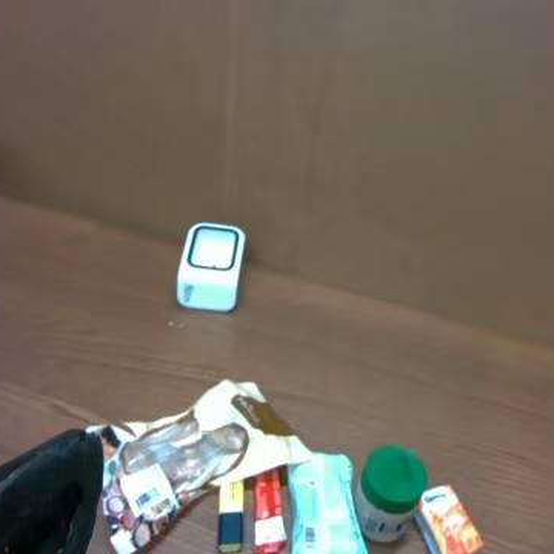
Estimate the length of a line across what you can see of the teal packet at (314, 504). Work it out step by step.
Physical span ≈ 6.4 cm
Opposite edges: (292, 505), (352, 503)
Span in the image = √((352 - 292)² + (505 - 503)²) = 60 px
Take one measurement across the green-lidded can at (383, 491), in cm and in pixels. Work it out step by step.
Physical span ≈ 6.1 cm
Opposite edges: (359, 480), (416, 507)
Span in the image = √((416 - 359)² + (507 - 480)²) = 63 px
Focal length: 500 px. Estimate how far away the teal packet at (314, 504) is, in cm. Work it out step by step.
Depth = focal length × physical span / span in the image = 500 × 6.4 / 60 = 53.3 cm
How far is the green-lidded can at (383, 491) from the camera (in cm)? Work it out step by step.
Depth = focal length × physical span / span in the image = 500 × 6.1 / 63 = 48.4 cm
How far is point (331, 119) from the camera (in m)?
0.741
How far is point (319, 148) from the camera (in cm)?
77.0
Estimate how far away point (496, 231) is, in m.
0.768
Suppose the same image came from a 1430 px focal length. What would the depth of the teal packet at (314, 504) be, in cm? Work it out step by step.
Depth = focal length × physical span / span in the image = 1430 × 6.4 / 60 = 152.5 cm
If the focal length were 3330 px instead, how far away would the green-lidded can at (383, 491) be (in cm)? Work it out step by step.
Depth = focal length × physical span / span in the image = 3330 × 6.1 / 63 = 322.4 cm
